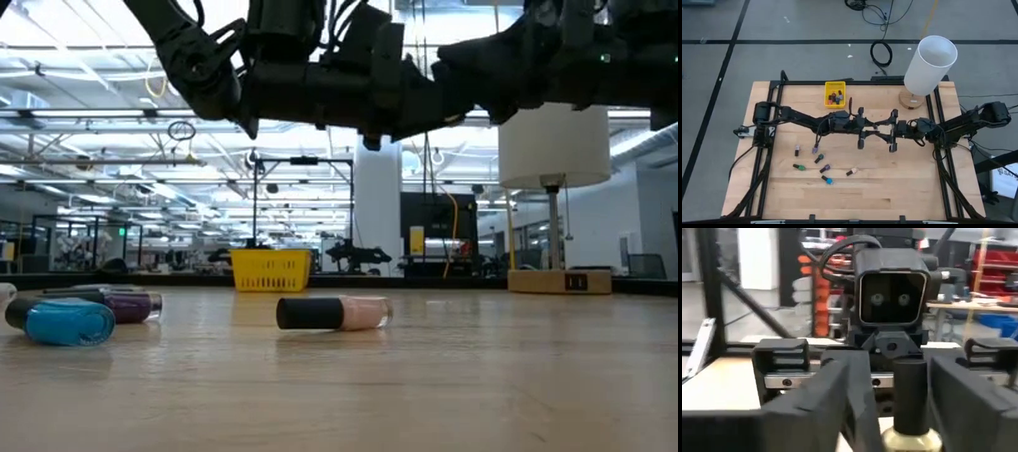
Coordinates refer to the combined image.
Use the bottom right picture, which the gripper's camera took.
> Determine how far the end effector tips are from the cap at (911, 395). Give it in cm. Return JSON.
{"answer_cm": 1.8}
